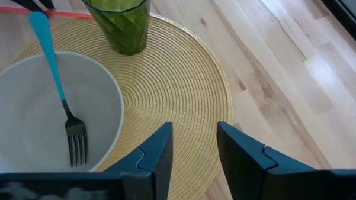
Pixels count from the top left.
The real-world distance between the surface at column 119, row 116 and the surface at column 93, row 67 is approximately 7.9cm.
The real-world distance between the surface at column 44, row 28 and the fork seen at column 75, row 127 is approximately 13.5cm.
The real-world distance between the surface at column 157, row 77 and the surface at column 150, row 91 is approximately 2.8cm.
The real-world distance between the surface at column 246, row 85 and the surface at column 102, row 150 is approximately 25.4cm.
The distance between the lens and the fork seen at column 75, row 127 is 28.0cm.
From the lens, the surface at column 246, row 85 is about 33.4cm away.
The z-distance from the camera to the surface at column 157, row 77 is 32.3cm.
